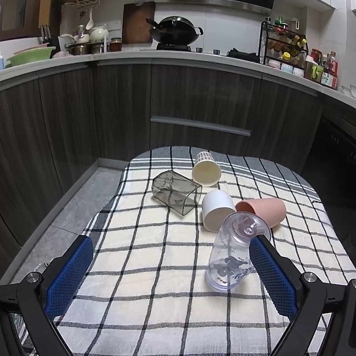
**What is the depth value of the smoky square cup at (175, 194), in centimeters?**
39.0 cm.

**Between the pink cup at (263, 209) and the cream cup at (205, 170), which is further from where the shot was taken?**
The cream cup.

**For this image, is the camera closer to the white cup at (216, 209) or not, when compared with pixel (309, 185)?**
Yes.

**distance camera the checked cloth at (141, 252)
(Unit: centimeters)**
32.3 cm.

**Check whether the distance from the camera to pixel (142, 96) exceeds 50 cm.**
Yes.

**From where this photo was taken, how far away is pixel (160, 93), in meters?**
1.027 m.

